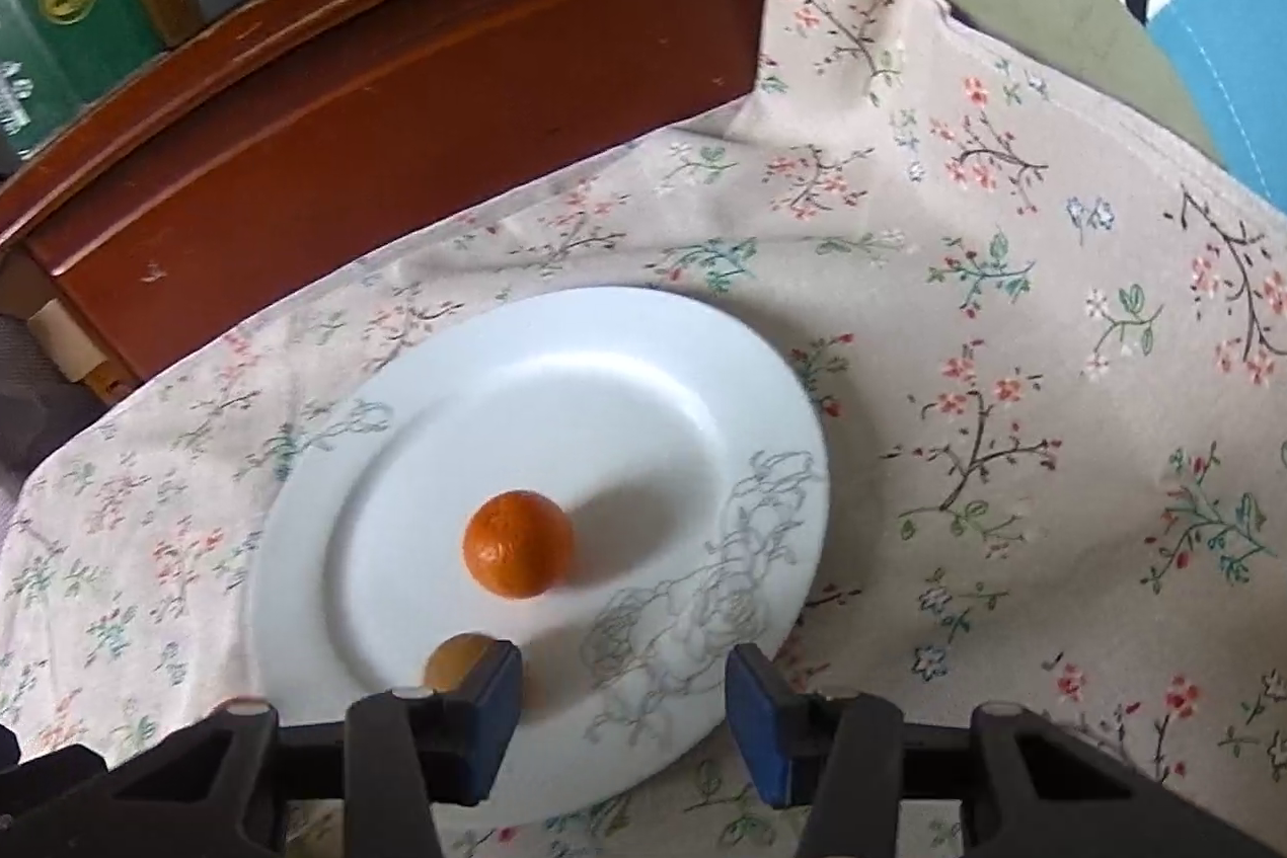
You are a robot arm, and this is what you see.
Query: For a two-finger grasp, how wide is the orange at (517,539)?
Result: around 1.3 in
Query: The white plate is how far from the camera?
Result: around 10.3 in
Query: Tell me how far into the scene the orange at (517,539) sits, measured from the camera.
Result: around 8.3 in
